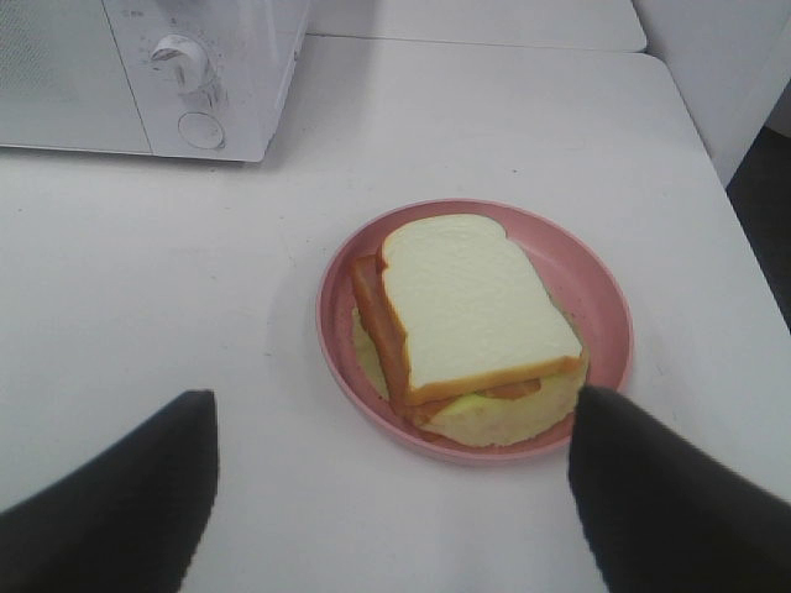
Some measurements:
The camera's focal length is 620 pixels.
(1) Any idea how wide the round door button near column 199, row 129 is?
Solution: 3.5 cm
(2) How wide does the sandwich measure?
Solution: 12.4 cm
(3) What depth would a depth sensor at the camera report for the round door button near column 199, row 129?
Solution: 49.5 cm
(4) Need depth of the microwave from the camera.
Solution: 46.2 cm
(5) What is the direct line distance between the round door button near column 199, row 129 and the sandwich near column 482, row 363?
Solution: 30.0 cm
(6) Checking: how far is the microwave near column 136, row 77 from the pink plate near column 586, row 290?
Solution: 36.5 cm
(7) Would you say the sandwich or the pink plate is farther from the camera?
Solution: the pink plate
